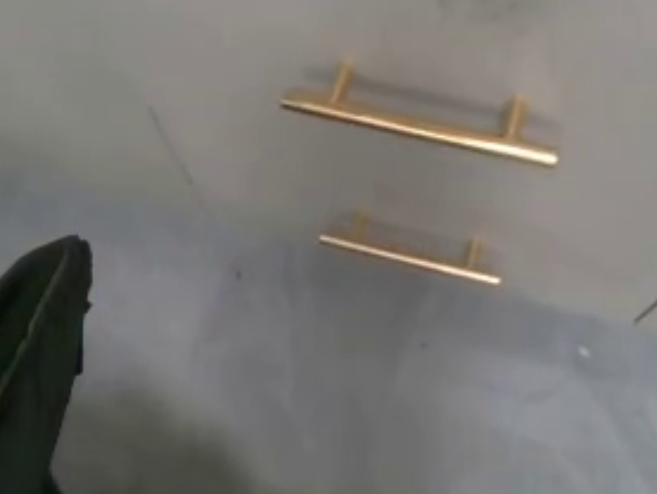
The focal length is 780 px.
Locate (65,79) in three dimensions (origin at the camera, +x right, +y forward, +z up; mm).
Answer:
(-191, 568, 121)

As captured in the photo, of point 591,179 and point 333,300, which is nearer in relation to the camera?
point 591,179

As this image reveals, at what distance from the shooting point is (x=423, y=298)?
2.721ft

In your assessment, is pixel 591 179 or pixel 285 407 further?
pixel 285 407

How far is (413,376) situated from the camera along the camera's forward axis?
2.627ft

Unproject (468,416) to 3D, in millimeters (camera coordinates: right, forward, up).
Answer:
(142, 782, -173)

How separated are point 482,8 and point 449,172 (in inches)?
7.12

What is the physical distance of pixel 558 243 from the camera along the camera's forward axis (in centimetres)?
63.0

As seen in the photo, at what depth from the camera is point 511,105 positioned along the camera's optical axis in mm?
455

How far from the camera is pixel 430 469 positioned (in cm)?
76.4

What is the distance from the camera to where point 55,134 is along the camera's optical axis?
67.2cm

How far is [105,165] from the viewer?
0.707m

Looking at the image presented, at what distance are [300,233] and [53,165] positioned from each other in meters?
0.245

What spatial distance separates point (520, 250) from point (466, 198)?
0.329 ft

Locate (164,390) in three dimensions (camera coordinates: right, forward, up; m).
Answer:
(-0.171, 0.806, -0.151)

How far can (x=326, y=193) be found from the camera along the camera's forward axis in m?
0.652

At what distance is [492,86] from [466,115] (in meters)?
0.038

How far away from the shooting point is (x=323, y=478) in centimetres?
76.8

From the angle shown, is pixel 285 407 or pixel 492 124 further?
pixel 285 407

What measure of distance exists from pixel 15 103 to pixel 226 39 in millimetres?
249

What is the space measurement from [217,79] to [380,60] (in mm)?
124
